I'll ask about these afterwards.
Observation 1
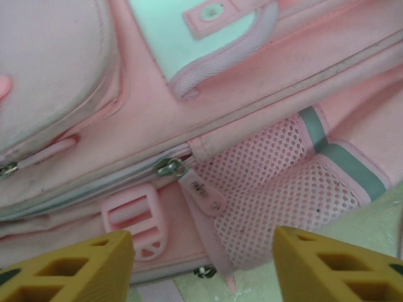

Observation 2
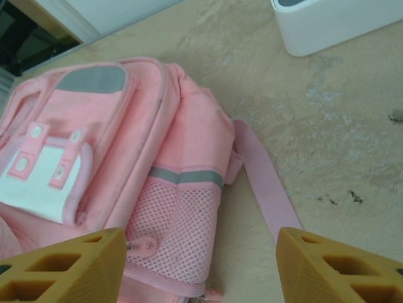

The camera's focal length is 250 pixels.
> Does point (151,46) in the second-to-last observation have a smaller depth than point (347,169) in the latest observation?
yes
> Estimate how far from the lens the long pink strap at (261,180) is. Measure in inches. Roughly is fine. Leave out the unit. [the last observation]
9
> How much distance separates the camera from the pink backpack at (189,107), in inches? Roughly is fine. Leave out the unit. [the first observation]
5
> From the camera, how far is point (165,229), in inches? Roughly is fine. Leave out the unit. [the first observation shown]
5
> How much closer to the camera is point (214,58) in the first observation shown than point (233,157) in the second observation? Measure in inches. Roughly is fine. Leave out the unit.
5
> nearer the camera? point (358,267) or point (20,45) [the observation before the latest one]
point (358,267)
